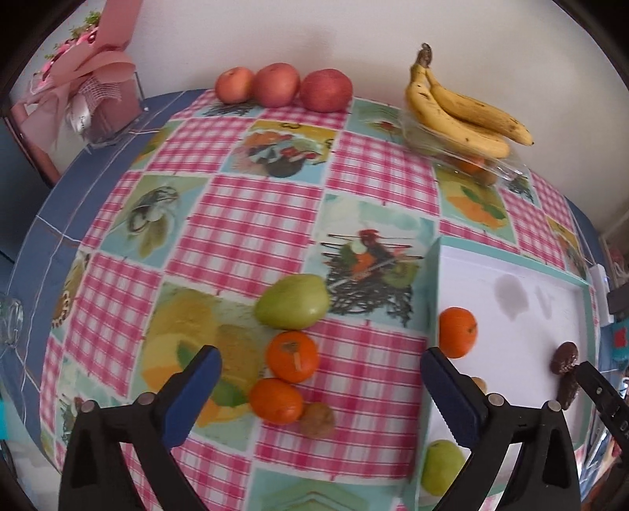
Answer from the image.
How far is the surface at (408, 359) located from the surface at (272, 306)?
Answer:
113 mm
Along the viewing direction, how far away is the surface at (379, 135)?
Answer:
287 mm
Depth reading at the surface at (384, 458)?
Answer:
142 mm
